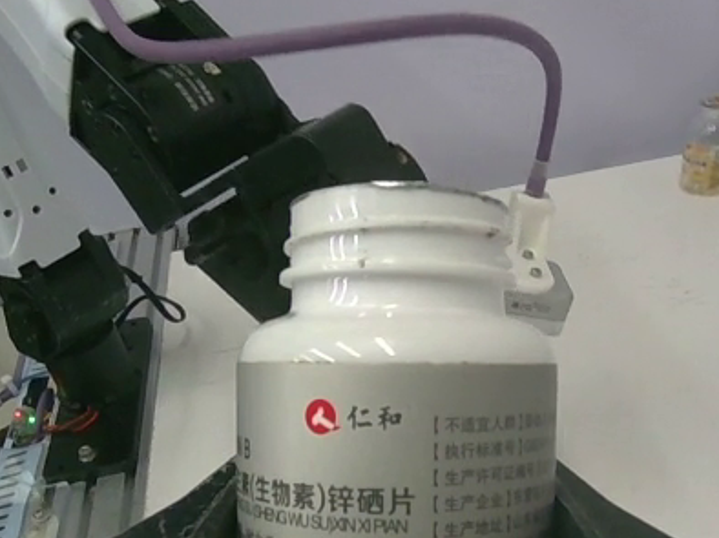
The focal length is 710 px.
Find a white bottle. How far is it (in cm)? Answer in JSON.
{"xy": [398, 402], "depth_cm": 9.1}
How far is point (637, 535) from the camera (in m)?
0.096
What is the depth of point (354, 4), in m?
0.741
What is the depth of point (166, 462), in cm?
53.6
